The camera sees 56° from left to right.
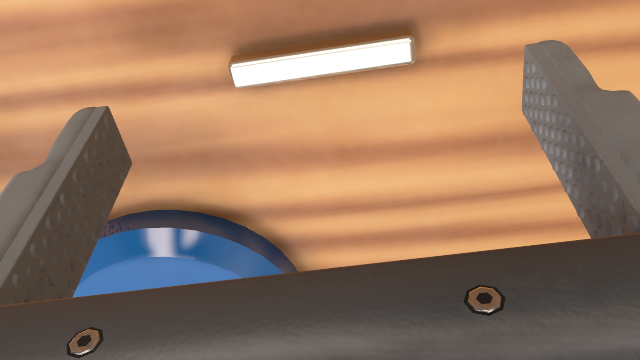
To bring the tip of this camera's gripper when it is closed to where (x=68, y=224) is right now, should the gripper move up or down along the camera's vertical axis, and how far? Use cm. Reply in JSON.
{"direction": "down", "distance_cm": 3.0}

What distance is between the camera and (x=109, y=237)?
22.9 centimetres

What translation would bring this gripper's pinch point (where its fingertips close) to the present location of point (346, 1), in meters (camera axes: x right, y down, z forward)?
(0.010, -0.036, 0.022)

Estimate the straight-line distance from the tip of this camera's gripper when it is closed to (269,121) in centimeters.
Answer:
5.0

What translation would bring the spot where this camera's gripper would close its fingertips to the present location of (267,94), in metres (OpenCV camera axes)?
(-0.017, -0.009, 0.041)

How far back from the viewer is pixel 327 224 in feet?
0.785

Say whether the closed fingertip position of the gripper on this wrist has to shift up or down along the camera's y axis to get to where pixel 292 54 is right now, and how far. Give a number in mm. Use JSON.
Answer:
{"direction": "up", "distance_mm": 20}

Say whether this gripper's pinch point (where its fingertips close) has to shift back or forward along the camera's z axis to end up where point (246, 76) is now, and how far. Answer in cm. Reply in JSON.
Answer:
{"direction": "forward", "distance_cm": 2.8}

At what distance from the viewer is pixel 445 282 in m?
0.075

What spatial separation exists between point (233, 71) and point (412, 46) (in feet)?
0.188

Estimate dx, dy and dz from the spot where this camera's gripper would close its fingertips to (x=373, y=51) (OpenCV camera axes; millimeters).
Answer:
(18, -20, 23)

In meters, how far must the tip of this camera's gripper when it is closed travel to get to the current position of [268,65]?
0.034

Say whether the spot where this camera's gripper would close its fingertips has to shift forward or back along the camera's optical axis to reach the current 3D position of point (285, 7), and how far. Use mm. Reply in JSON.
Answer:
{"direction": "forward", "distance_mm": 23}

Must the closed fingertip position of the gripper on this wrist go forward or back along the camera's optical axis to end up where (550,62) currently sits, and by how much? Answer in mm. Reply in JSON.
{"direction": "back", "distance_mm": 21}

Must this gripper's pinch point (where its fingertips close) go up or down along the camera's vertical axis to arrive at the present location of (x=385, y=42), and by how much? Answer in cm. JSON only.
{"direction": "up", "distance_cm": 2.3}

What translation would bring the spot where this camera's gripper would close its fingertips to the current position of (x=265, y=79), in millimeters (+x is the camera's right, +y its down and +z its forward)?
(-16, -13, 29)

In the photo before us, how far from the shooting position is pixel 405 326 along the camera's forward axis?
7.0 centimetres

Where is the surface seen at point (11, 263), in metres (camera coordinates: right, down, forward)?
(-0.059, 0.016, 0.113)
